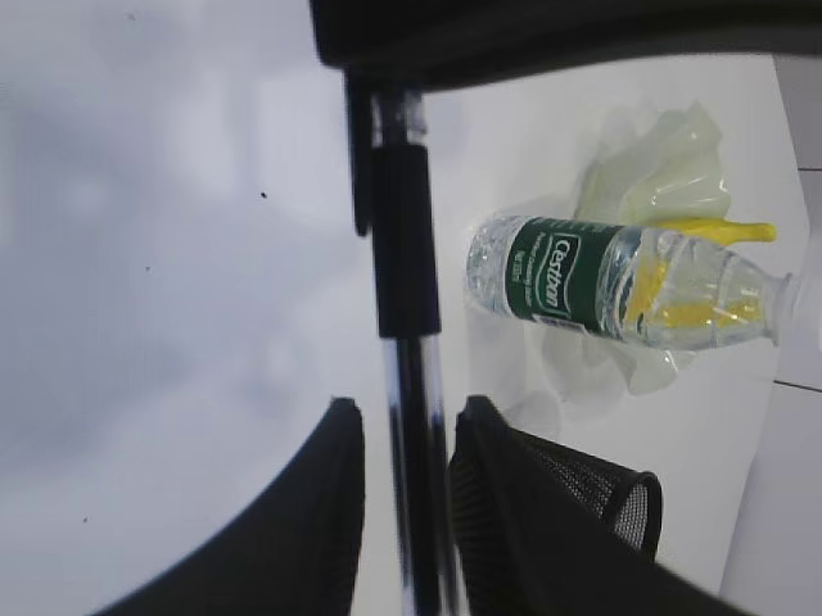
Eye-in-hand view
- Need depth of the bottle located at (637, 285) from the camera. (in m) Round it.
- It's roughly 0.31 meters from the lens.
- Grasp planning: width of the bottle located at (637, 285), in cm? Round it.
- Maybe 6 centimeters.
